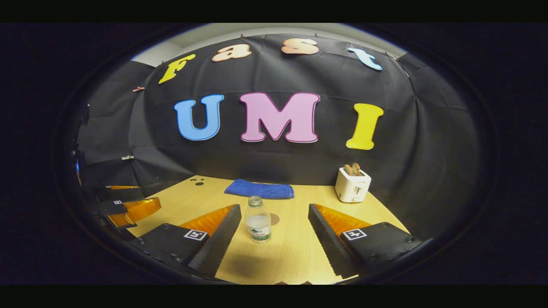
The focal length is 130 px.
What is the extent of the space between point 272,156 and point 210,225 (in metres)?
0.593

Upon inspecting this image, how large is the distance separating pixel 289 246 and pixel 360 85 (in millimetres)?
858

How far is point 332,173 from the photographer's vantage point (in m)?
0.677

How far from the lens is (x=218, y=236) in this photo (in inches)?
2.92

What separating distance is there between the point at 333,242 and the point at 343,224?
0.028 meters

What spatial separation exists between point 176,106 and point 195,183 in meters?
0.588

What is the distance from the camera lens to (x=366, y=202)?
52.4 centimetres

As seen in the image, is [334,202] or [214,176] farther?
[214,176]

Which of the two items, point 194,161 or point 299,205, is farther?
point 194,161

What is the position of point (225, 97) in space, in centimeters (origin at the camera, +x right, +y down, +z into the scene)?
(-25.0, -38.6, 53.9)

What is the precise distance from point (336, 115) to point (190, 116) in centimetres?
80.0

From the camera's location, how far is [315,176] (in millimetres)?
705

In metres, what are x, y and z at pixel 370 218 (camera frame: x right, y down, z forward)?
(0.429, 0.275, 0.395)

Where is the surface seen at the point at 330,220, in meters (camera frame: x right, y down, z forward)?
(0.053, 0.060, 0.102)

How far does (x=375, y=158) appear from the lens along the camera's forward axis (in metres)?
0.587

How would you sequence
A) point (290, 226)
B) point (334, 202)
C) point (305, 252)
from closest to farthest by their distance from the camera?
point (305, 252) < point (290, 226) < point (334, 202)

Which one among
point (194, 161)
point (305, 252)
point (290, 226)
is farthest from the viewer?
point (194, 161)

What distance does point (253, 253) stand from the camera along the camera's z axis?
0.956 feet

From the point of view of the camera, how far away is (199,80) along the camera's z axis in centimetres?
48.0

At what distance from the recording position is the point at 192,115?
0.589m

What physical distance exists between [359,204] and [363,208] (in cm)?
4.0

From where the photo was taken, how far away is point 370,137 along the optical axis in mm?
533

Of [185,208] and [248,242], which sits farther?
[185,208]
